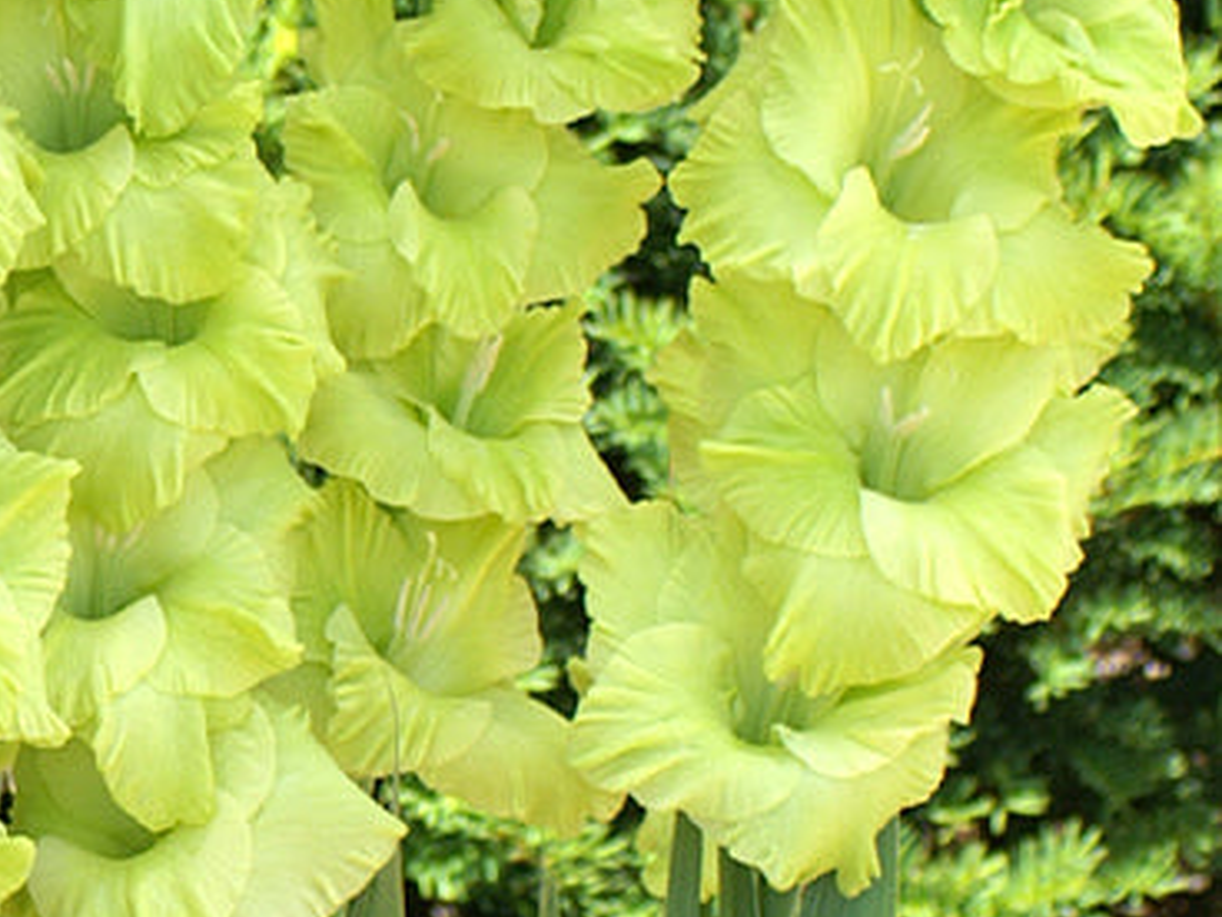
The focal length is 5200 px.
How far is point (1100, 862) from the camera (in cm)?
256.9
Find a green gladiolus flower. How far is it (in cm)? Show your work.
Pixel: (894, 181)
Edges: (735, 71), (1117, 333)
Size in pixels = √((1117 - 735)² + (333 - 71)²) = 463 px
Real size ≈ 11.4 cm
Depth = focal length × real size / size in pixels = 5200 × 11.4 / 463 = 128.0 cm
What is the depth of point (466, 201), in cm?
133.3
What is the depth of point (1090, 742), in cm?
257.4
